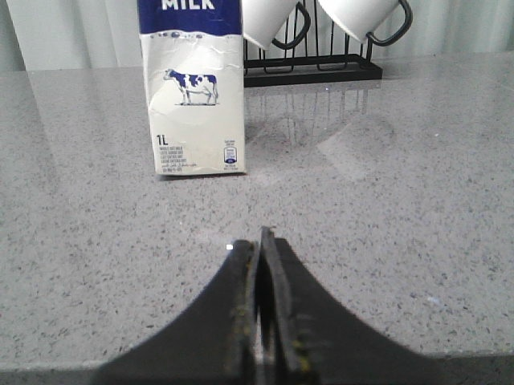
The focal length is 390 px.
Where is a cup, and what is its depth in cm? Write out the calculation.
Position in the image: (359, 16)
Opposite edges: (336, 23), (411, 23)
Span in pixels = 411 − 336 = 75 px
Physical span ≈ 10.1 cm
Depth = focal length × physical span / span in pixels = 390 × 10.1 / 75 = 52.5 cm
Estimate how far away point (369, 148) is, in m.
0.370
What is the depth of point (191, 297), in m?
0.205
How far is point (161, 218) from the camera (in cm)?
27.3
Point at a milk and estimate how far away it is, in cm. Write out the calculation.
Position in the image: (191, 39)
Opposite edges: (145, 88), (242, 83)
Span in pixels = √((242 − 145)² + (88 − 83)²) = 97 px
Physical span ≈ 7.1 cm
Depth = focal length × physical span / span in pixels = 390 × 7.1 / 97 = 28.5 cm
